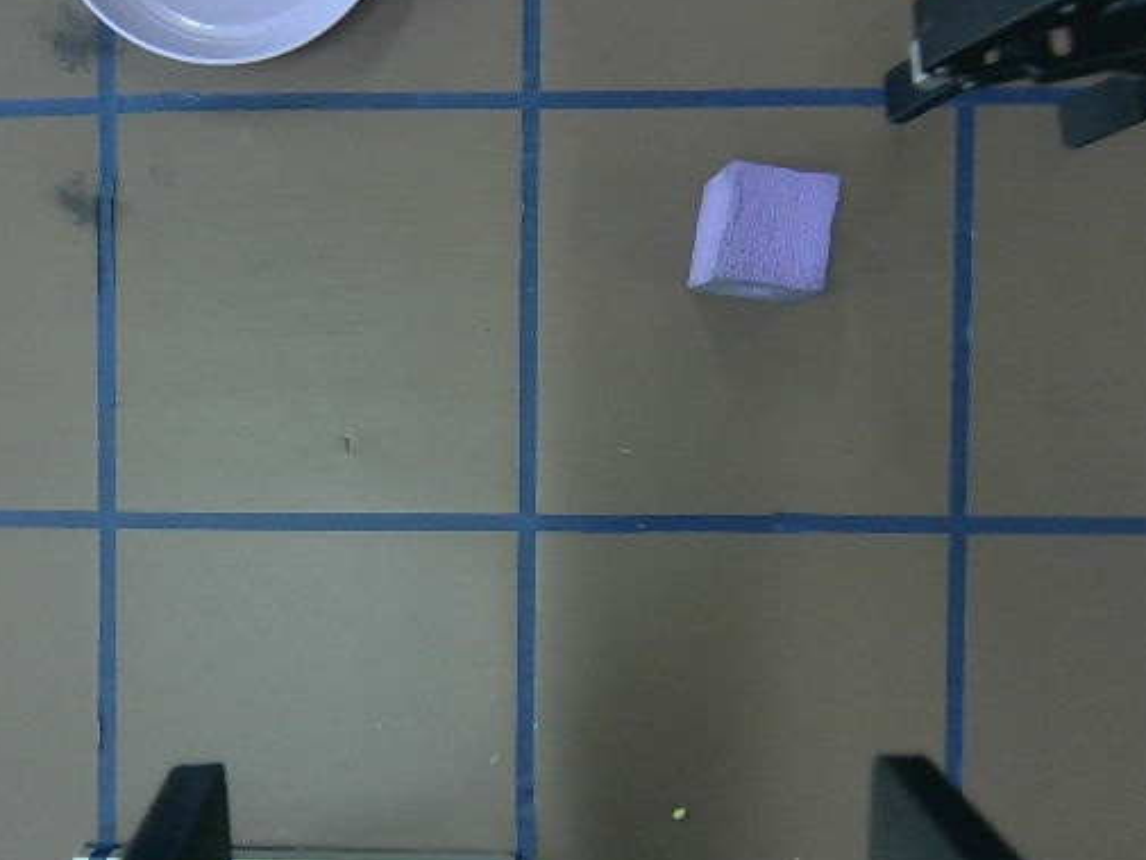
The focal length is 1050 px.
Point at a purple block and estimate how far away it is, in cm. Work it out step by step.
Location: (763, 228)
Endpoints: (700, 222), (830, 242)
Size in pixels = sqrt((830 - 700)^2 + (242 - 222)^2) = 132 px
Physical size: about 6.8 cm
Distance from the camera = focal length * physical size / size in pixels = 1050 * 6.8 / 132 = 54.1 cm
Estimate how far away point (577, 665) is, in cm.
59.1
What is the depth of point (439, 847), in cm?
59.6
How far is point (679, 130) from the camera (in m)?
0.581
